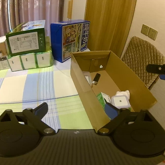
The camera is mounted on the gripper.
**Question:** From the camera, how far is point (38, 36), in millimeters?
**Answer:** 373 millimeters, roughly.

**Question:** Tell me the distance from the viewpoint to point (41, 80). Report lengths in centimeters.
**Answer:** 42.7 centimeters or so.

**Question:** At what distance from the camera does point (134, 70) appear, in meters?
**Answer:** Point (134, 70) sits about 0.766 meters away.

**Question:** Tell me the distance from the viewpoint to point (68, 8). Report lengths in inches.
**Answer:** It's roughly 30.8 inches from the lens.

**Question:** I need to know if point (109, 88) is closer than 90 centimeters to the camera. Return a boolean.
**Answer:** true

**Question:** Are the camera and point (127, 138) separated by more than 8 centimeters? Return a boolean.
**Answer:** false

